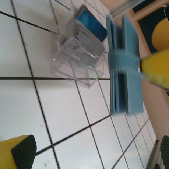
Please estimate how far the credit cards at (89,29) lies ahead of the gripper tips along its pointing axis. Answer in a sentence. The approach depth from the fingertips to the credit cards at (89,29) is about 23.9 cm.
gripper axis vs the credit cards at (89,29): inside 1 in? No.
